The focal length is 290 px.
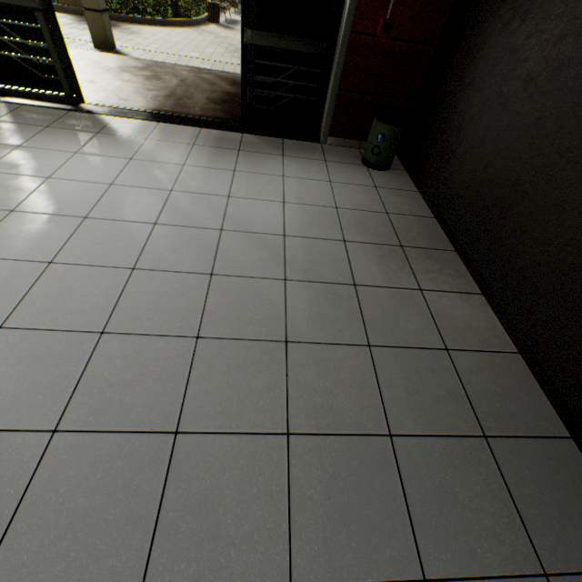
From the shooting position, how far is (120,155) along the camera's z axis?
2883 mm

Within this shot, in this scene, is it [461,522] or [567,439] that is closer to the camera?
[461,522]

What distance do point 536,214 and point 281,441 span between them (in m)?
2.13

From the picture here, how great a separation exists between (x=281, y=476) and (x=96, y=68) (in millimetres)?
6178

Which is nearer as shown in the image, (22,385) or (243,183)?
(22,385)

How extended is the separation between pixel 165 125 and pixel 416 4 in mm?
2927

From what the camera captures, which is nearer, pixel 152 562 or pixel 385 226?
pixel 152 562

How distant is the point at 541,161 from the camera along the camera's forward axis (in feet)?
6.26

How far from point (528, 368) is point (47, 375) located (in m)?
2.65

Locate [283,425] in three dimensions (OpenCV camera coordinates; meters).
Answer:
(-0.04, 0.64, 1.38)

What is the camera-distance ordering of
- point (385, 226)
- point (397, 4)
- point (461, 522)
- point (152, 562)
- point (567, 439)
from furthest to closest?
point (397, 4) → point (385, 226) → point (567, 439) → point (461, 522) → point (152, 562)

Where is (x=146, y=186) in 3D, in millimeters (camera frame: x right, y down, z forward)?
(-1272, -919, 2568)

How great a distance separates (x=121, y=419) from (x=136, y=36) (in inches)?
485

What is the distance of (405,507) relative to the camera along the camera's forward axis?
122 centimetres

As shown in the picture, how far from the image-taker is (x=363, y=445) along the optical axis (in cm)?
137

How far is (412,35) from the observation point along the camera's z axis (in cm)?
299

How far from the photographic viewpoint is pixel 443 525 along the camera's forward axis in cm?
120

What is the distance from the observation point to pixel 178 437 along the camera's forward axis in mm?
1285

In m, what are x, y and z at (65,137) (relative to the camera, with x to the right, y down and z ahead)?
(-2.30, -1.57, 2.97)

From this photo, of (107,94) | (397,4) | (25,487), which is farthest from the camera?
(107,94)

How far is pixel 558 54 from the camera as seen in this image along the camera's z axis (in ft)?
6.04

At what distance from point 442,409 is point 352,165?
2825 mm

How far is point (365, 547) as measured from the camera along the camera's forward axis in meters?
1.12
